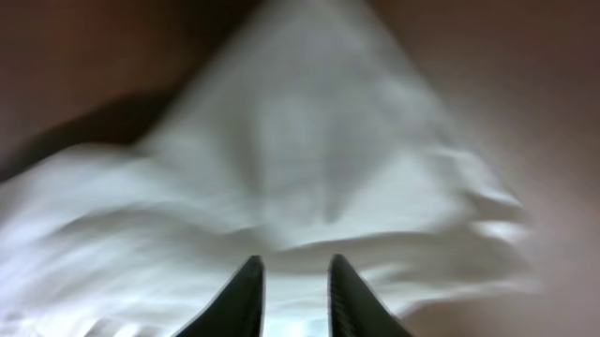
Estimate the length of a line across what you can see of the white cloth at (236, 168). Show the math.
Physical size ≈ 21.1 cm
Edges: (32, 168), (486, 168)
Apparent size = 486 − 32 = 454 px
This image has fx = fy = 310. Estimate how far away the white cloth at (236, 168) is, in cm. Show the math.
Depth = focal length × physical size / apparent size = 310 × 21.1 / 454 = 14.4 cm
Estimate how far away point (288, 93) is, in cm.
11.8
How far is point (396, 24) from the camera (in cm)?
10.2
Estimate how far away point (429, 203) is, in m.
0.142
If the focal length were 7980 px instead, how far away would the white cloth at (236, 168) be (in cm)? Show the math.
Depth = focal length × physical size / apparent size = 7980 × 21.1 / 454 = 370.9 cm
